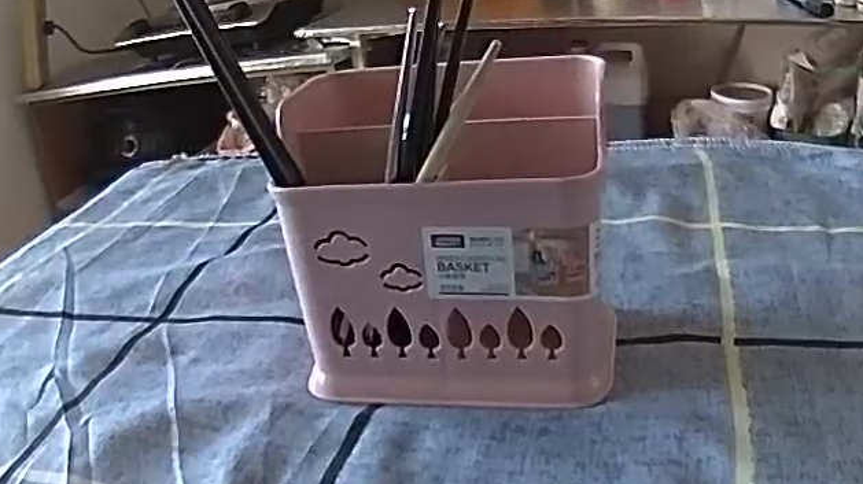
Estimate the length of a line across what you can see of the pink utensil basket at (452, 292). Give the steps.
Real size ≈ 14.0 cm
Edge pixels: (285, 243), (597, 230)
Apparent size = √((597 - 285)² + (243 - 230)²) = 312 px
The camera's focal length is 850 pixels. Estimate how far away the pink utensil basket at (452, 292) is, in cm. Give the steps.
Distance from the camera = focal length × real size / apparent size = 850 × 14.0 / 312 = 38.1 cm
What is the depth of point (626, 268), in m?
0.490
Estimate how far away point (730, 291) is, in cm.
45.0
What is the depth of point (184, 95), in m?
1.659
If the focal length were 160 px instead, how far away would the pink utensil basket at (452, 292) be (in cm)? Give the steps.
Distance from the camera = focal length × real size / apparent size = 160 × 14.0 / 312 = 7.2 cm
